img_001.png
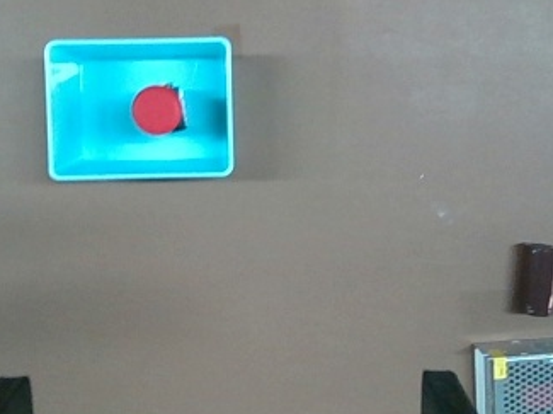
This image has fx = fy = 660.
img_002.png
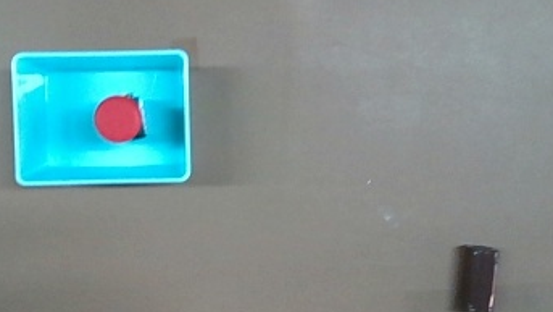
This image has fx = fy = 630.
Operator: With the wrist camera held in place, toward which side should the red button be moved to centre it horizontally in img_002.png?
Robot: right
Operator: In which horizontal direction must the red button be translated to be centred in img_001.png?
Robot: right
